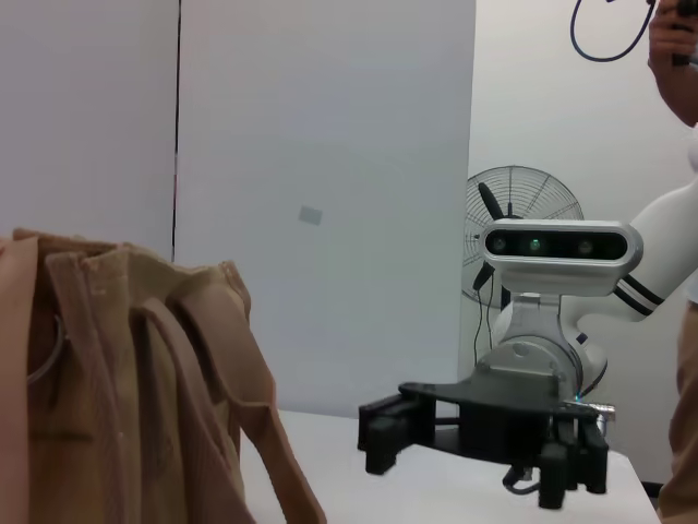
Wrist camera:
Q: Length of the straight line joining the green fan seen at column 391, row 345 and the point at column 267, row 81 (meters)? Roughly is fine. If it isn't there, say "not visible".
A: not visible
Q: At which pixel can you see the standing fan, and how far away, in meters? If it isn't there, say "not visible".
A: column 525, row 207, 2.7 m
